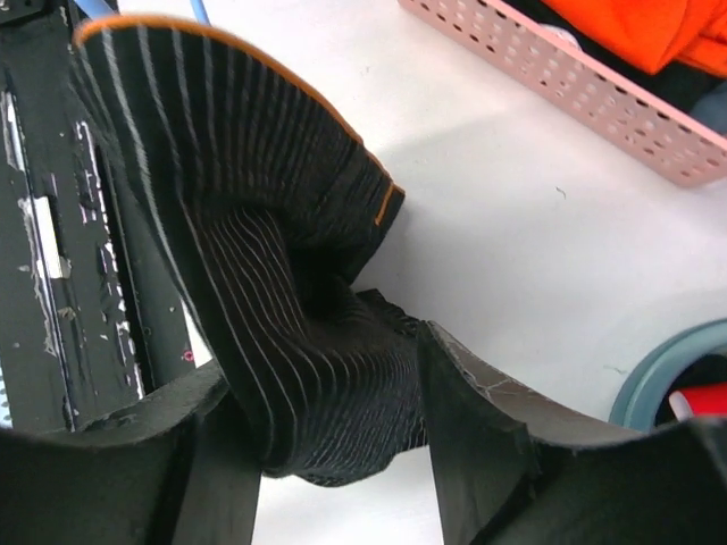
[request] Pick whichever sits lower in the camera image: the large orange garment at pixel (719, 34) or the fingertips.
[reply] The fingertips
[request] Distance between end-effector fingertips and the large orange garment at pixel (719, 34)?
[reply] About 320 millimeters
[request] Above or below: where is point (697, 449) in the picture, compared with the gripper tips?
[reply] Below
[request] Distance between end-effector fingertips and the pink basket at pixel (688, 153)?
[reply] About 291 millimeters
